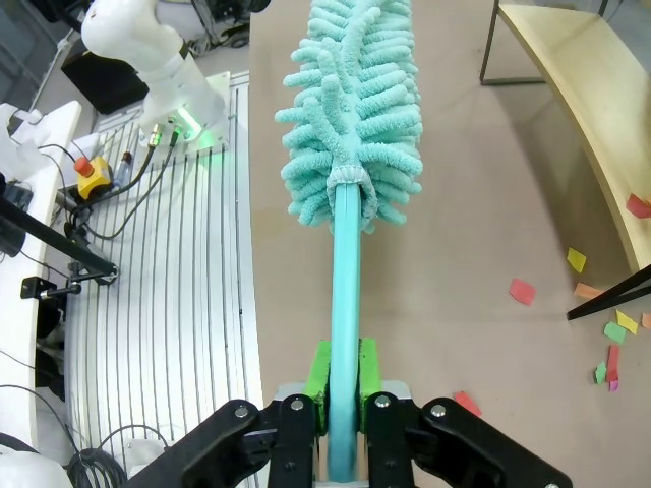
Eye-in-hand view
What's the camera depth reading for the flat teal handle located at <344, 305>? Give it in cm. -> 12.4 centimeters.
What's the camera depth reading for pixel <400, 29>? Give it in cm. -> 16.4 centimeters.
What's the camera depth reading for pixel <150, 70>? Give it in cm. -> 57.5 centimeters.
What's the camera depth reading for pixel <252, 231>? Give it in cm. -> 49.8 centimeters.
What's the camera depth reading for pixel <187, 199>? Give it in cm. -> 70.2 centimeters.
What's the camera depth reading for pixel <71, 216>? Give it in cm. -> 73.9 centimeters.
